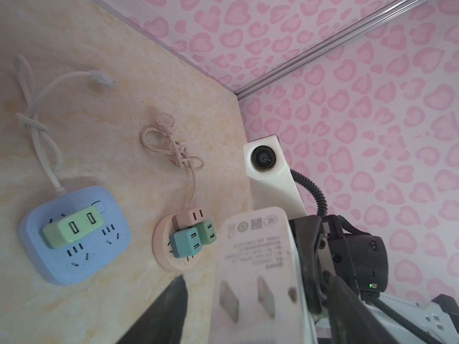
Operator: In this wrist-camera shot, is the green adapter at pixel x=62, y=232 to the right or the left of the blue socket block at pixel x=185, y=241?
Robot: left
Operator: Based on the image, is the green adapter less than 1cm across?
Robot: no
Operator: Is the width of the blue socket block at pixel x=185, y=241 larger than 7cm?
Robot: no
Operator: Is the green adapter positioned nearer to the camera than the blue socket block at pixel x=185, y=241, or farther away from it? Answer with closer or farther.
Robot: closer
